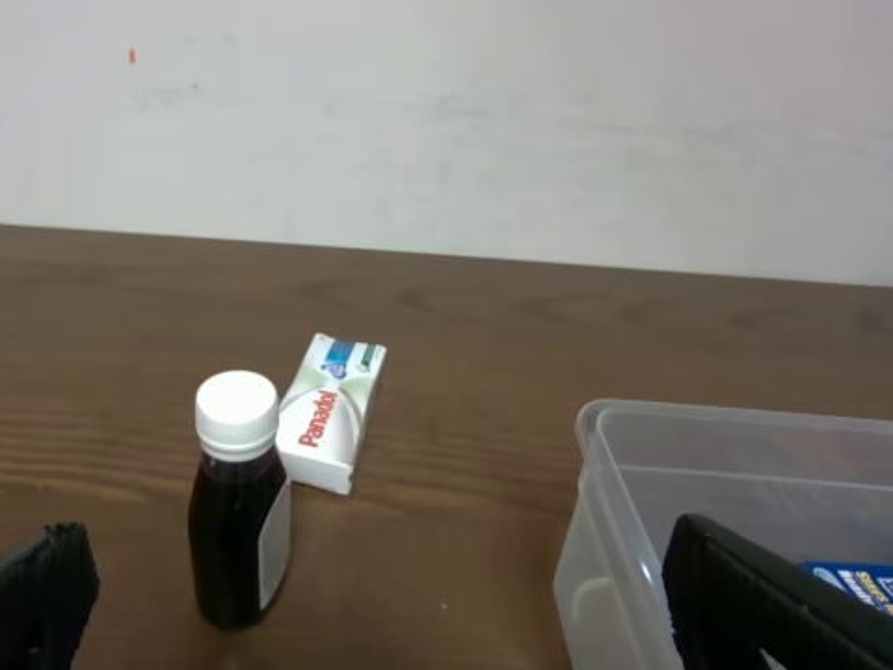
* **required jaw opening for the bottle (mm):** 40
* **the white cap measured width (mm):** 29
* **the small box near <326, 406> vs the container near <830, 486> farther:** small box
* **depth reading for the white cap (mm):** 218
